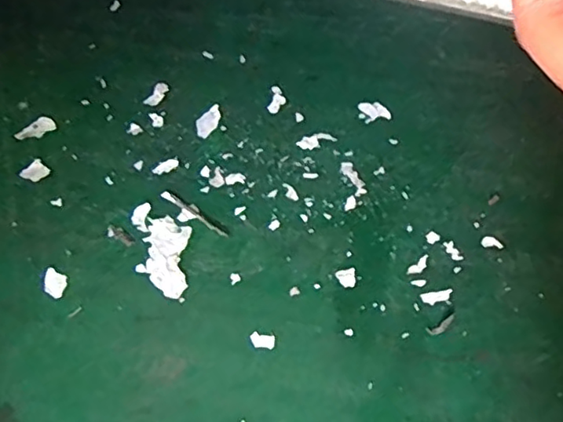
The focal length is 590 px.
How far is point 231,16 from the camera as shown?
3.034 ft

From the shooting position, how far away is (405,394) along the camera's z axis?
61.3 cm

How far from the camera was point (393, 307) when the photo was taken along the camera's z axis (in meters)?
0.67

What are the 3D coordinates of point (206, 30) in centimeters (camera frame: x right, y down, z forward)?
(-11.5, -27.8, 90.3)

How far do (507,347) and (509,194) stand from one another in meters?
0.20

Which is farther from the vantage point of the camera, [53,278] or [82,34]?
[82,34]

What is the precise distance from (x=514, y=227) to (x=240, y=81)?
41.6cm

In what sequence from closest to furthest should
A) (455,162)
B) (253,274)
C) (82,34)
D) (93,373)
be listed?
(93,373) < (253,274) < (455,162) < (82,34)

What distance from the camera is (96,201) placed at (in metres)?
0.72

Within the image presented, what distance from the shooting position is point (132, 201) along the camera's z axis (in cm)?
72.6

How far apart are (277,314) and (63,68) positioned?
0.48 metres

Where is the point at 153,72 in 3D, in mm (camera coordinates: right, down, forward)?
(-185, -201, 850)

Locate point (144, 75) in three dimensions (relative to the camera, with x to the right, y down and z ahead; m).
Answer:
(-0.197, -0.195, 0.845)

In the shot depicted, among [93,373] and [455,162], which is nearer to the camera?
[93,373]

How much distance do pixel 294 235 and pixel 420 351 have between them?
19.4 cm

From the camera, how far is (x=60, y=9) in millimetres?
904

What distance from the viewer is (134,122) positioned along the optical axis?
0.80m

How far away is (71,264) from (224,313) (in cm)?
18.9

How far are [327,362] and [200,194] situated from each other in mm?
262

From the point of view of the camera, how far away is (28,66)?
2.760ft

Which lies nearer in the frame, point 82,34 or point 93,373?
point 93,373

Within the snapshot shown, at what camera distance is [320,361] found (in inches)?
24.68

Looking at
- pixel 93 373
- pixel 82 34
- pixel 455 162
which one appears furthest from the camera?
pixel 82 34
